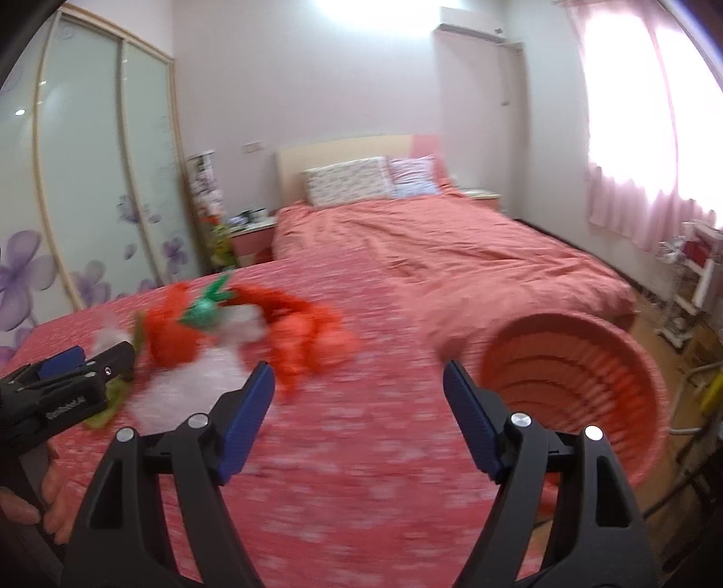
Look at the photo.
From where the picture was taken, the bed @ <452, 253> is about 116 centimetres away.
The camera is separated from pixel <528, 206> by 267 centimetres.
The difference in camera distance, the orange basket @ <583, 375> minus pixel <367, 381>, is 5 centimetres.
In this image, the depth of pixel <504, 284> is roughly 84 centimetres.
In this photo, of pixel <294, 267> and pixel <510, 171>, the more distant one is pixel <510, 171>.
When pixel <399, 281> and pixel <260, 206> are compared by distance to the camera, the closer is pixel <399, 281>.
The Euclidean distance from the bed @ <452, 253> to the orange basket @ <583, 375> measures 90 centimetres.
